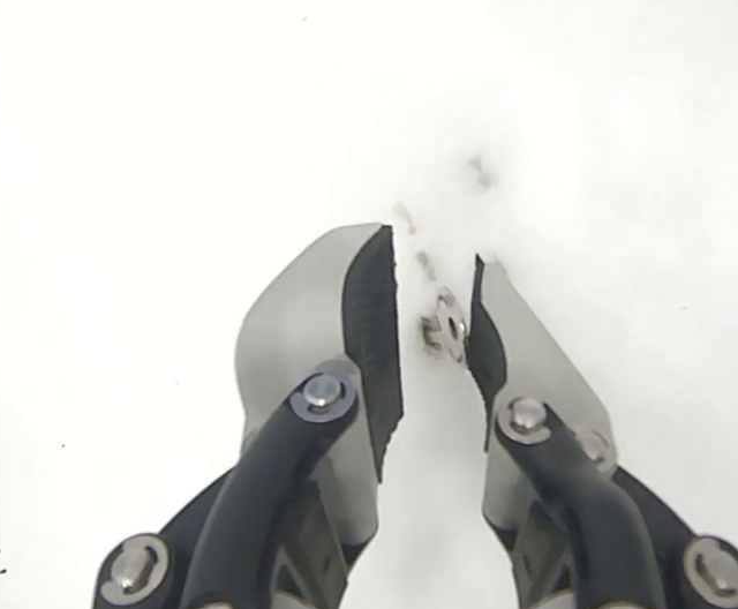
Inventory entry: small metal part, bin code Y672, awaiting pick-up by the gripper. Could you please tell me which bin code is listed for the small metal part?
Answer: The listed bin code is Y672.
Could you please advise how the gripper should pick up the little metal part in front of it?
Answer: Close slowly and grip it gently.
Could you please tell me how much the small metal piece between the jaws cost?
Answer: Sorry, the photo can't show that.
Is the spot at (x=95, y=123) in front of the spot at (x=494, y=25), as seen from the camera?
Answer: No.
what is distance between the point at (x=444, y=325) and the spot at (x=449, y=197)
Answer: About 1.4 inches.
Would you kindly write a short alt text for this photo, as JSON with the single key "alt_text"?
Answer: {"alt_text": "Two gripper jaws open around a small toothed metal piece on a white surface"}
